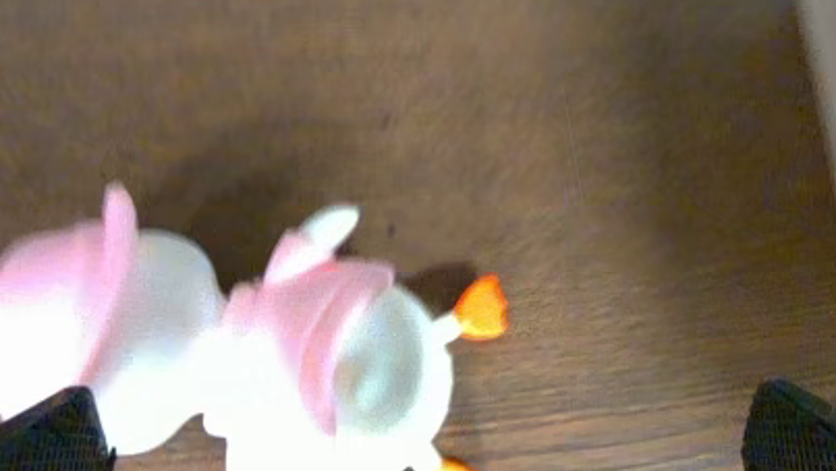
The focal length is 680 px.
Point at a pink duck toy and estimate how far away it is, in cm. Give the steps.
Position in the image: (303, 359)
Opposite edges: (28, 239), (433, 436)
Span in the image = √((433 − 28)² + (436 − 239)²) = 450 px
Actual span ≈ 10.1 cm
Depth = focal length × actual span ÷ span in the image = 680 × 10.1 ÷ 450 = 15.3 cm
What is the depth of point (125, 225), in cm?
14.9
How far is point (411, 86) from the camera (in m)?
0.21
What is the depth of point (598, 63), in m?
0.21
